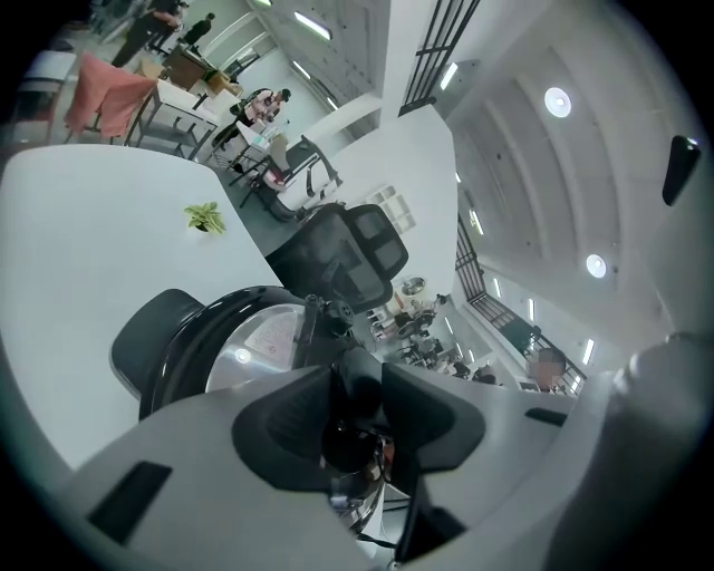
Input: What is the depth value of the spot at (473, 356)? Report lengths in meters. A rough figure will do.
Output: Around 4.21 meters
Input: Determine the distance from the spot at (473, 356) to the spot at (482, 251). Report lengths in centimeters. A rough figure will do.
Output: Around 413 centimeters
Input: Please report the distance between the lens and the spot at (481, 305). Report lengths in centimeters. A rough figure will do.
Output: Around 560 centimeters
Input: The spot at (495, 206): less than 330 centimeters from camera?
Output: No
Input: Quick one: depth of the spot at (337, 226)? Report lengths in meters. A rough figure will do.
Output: Around 0.76 meters
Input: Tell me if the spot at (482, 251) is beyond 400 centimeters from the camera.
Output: Yes
